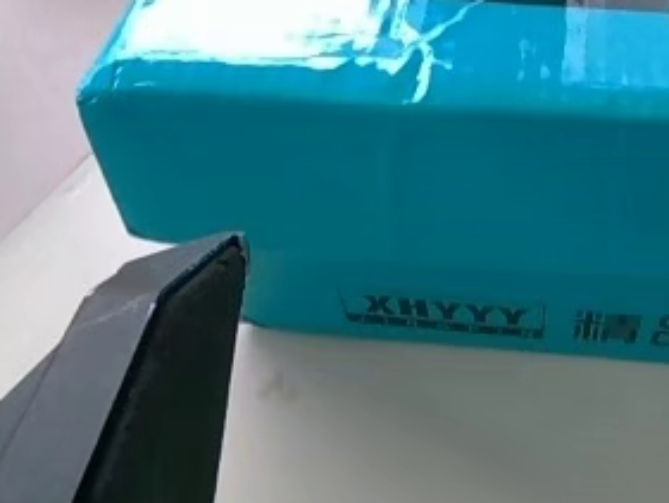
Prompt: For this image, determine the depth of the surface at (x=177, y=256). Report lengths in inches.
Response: About 3.7 in.

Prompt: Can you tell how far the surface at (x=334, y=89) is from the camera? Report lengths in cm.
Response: About 15.8 cm.

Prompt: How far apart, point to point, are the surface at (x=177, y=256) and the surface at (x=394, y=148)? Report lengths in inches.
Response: About 2.9 in.

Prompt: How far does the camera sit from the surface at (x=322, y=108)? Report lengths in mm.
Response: About 158 mm.

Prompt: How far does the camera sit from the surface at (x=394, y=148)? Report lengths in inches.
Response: About 6.3 in.

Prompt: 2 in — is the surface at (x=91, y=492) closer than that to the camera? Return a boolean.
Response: False

